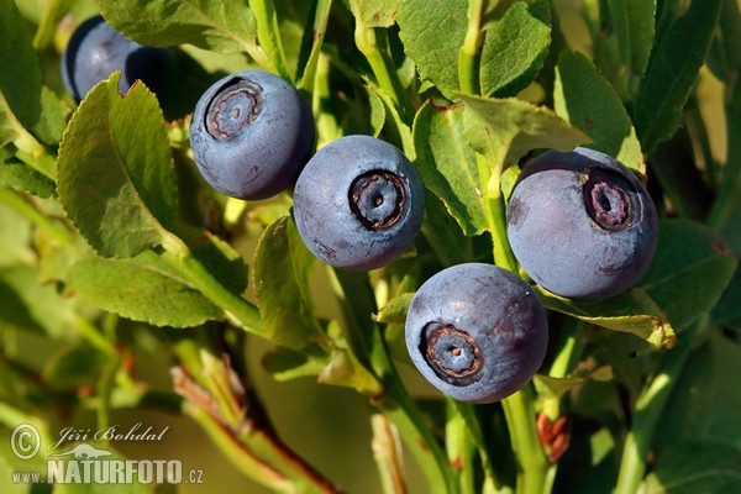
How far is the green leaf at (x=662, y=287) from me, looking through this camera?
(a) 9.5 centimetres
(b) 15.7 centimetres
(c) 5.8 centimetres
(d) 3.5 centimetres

(a) 9.5 centimetres

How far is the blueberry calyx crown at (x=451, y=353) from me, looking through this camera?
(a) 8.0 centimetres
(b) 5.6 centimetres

(a) 8.0 centimetres

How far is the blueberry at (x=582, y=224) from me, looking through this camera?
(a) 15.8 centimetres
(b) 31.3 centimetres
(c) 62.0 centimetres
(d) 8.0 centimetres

(d) 8.0 centimetres

